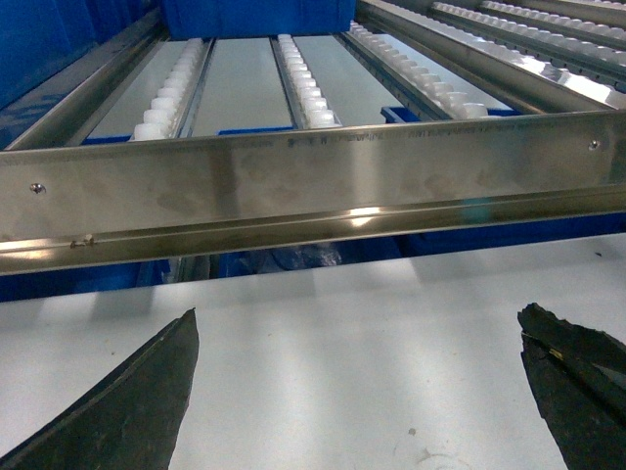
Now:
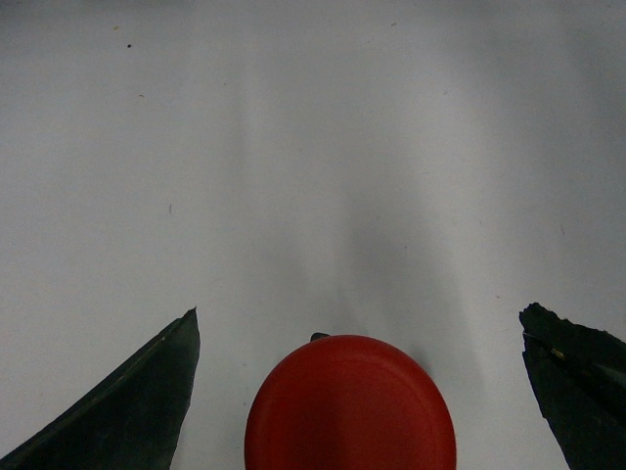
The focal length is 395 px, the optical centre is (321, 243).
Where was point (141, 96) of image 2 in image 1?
hidden
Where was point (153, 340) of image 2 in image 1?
on the gripper
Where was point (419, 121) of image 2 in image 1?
[277, 398]
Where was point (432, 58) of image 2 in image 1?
[288, 356]
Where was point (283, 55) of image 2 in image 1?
[203, 355]
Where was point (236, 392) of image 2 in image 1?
out of view
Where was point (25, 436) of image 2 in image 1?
out of view
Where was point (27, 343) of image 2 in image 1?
out of view
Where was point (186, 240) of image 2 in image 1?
out of view
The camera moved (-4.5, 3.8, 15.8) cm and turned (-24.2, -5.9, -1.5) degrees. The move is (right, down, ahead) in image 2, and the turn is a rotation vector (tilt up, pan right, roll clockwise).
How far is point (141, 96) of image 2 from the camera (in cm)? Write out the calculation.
In image 1: hidden, so can't triangulate
Estimated depth ≈ 18.8 cm
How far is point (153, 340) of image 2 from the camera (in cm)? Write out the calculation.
In image 1: it moves with the camera, so can't triangulate
Estimated depth ≈ 8.7 cm
